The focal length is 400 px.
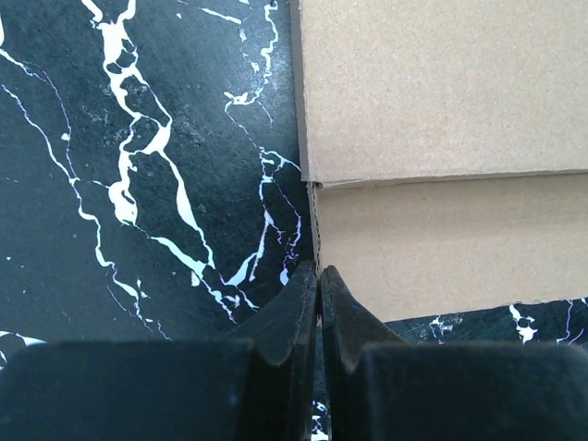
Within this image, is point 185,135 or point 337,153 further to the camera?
point 185,135

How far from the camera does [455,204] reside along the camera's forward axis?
0.629 feet

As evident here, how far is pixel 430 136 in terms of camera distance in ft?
0.546

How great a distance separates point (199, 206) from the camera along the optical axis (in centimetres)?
19.7

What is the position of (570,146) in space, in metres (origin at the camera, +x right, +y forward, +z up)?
(0.127, 0.172, 0.034)

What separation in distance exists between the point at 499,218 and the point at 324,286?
0.405 ft

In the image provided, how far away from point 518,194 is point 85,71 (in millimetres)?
213

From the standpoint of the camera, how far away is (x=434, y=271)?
0.195 metres

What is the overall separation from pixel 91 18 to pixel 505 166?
0.629 feet

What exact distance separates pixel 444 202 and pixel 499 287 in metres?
0.056

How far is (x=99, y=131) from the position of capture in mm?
189

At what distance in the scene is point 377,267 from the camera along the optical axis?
193 millimetres

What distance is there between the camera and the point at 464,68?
16.5cm

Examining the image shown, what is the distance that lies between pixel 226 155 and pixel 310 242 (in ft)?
0.192

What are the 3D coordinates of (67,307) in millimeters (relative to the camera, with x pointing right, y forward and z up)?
(-112, 205, -43)

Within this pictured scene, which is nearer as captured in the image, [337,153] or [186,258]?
[337,153]

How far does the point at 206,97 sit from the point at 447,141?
0.110 metres

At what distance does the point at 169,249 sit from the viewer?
0.658ft

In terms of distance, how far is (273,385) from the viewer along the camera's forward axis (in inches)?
1.79

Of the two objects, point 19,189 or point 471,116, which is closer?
point 471,116

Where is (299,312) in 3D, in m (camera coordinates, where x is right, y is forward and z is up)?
(0.001, 0.095, -0.022)
